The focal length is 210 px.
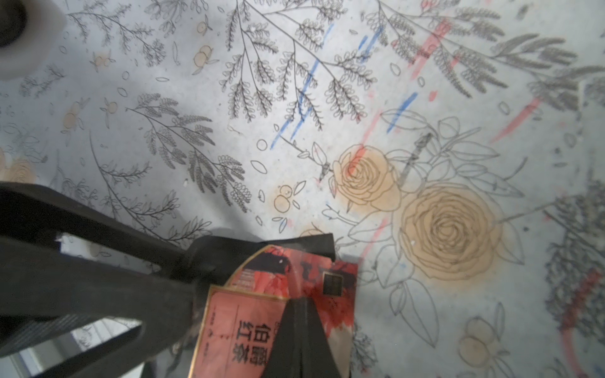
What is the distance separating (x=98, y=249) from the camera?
137 mm

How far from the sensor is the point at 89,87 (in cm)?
15.6

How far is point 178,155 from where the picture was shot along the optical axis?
0.130 m

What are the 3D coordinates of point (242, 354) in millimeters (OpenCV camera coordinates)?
(-25, 68, 93)

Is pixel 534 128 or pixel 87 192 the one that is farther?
pixel 87 192

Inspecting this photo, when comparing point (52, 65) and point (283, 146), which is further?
point (52, 65)

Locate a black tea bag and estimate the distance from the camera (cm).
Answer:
(252, 328), 9.5 cm

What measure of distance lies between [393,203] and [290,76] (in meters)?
0.082

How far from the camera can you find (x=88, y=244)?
0.140 metres

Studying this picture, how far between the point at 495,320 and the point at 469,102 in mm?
85

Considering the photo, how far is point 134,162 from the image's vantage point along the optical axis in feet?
0.452

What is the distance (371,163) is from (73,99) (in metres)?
0.219

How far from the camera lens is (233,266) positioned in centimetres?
10.3

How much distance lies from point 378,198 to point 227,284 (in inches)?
3.16

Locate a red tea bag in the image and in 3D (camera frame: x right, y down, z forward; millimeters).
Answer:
[258,304], at (-19, 50, 98)

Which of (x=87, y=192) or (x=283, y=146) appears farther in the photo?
(x=87, y=192)

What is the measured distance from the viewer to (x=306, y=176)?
0.108 metres

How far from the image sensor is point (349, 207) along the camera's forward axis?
0.101 metres

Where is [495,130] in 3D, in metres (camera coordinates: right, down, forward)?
(0.083, -0.023, 0.090)
